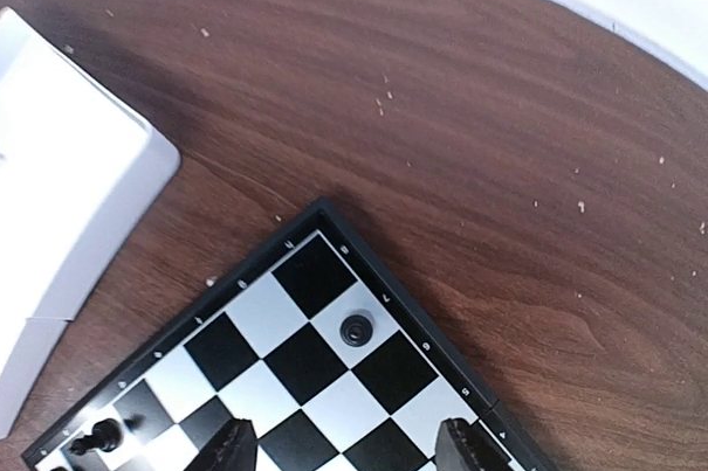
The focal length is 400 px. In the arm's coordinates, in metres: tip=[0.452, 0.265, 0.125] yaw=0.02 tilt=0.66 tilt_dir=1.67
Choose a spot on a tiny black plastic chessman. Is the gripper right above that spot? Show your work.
Tiny black plastic chessman: pixel (105, 437)
Where the gripper would land: (358, 386)
Offset right in the picture ≈ -0.142 m
Offset up in the picture ≈ -0.039 m
Picture right, in the arm's axes = (cos(yaw), sin(yaw)) = (cos(0.02), sin(0.02)) = (1.000, 0.020)
Picture up, in the arm's axes = (-sin(yaw), cos(yaw)) = (-0.020, 1.000)
Move = offset right × picture right + offset up × picture up = -0.142 × (1.000, 0.020) + (-0.039) × (-0.020, 1.000) = (-0.141, -0.042) m
Target = tip + move = (0.452, 0.265) + (-0.141, -0.042) = (0.311, 0.223) m
Distance to move = √((-0.141)² + (-0.042)²) = 0.147 m
Lined up (within 0.02 m)? 0.147 ≥ 0.02, so no
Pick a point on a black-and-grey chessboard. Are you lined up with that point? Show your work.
Black-and-grey chessboard: pixel (345, 416)
Where the gripper would land: (358, 386)
Offset right in the picture ≈ -0.006 m
Offset up in the picture ≈ -0.016 m
Picture right, in the arm's axes = (cos(yaw), sin(yaw)) = (cos(0.02), sin(0.02)) = (1.000, 0.020)
Picture up, in the arm's axes = (-sin(yaw), cos(yaw)) = (-0.020, 1.000)
Move = offset right × picture right + offset up × picture up = -0.006 × (1.000, 0.020) + (-0.016) × (-0.020, 1.000) = (-0.006, -0.016) m
Target = tip + move = (0.452, 0.265) + (-0.006, -0.016) = (0.446, 0.249) m
Distance to move = √((-0.006)² + (-0.016)²) = 0.017 m
Lined up (within 0.02 m)? 0.017 < 0.02, so yes
